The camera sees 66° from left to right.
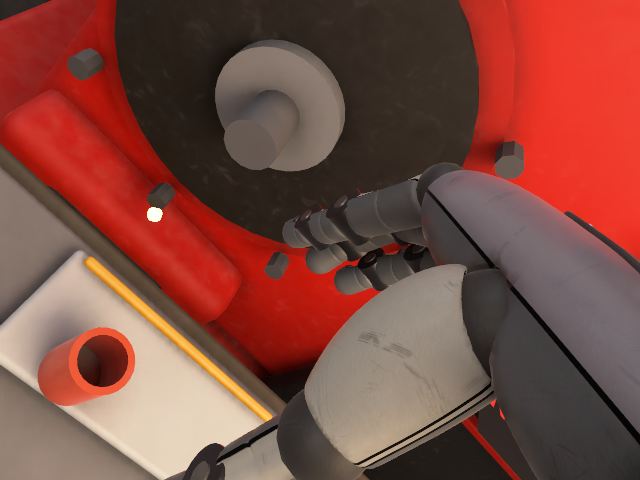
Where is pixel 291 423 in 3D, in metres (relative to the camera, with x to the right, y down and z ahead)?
(-0.005, 0.034, 0.092)

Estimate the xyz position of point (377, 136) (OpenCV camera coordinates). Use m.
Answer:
(0.078, -0.141, 0.671)

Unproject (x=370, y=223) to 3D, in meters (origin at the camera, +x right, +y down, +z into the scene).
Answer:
(0.014, -0.005, 0.141)

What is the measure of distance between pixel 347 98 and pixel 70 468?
0.51m

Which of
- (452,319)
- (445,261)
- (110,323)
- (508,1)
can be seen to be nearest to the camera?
(452,319)

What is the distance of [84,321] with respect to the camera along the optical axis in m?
0.44

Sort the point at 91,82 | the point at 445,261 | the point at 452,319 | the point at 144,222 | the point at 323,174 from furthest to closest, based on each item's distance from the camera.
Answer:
the point at 144,222, the point at 91,82, the point at 323,174, the point at 445,261, the point at 452,319

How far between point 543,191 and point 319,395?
0.71 m

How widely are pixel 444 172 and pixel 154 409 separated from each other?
0.42m

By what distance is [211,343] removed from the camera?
57.4 centimetres

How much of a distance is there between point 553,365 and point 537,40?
2.057ft

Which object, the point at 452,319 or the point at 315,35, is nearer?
the point at 452,319

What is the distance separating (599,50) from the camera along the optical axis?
576 millimetres

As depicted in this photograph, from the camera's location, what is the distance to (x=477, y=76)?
0.58 m

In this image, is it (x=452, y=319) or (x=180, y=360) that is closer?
(x=452, y=319)

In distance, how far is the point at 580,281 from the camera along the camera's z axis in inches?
2.74

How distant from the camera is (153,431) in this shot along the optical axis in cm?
45.2

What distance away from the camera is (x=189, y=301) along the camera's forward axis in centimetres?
95.4

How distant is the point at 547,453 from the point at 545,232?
35 millimetres

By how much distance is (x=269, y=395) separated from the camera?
611 mm

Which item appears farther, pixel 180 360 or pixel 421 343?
pixel 180 360

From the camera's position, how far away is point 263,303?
1.08m

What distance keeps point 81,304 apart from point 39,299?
1.38 inches
